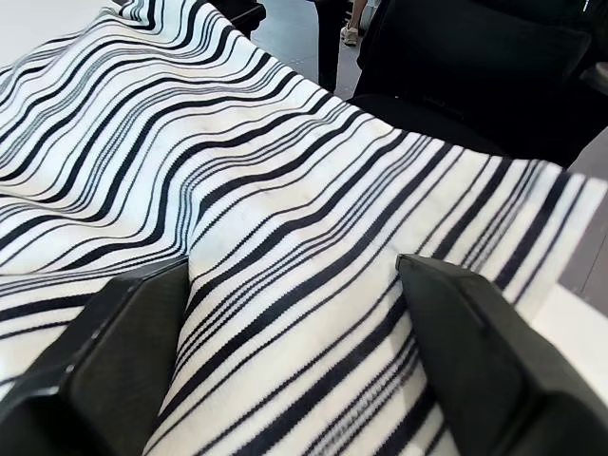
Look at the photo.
For this image, determine the depth of the spot at [125, 212]. In m, please. Digits only.

0.115

how far past the spot at [334, 267] is the spot at [373, 158], depth-wise
In m, please. Digits only.

0.028

Would you say the spot at [59, 119] is behind the spot at [410, 276], depth-wise, from the camera's view? (Y/N)

Y

Depth of the spot at [458, 173] from the viewer (m)? Digits only.

0.117

Please report the distance between the lens and the spot at [189, 113]. In m, please. Digits only.

0.130

Estimate the distance that separates the spot at [125, 212] and the spot at [410, 276]. In m, please. Digits only.

0.108

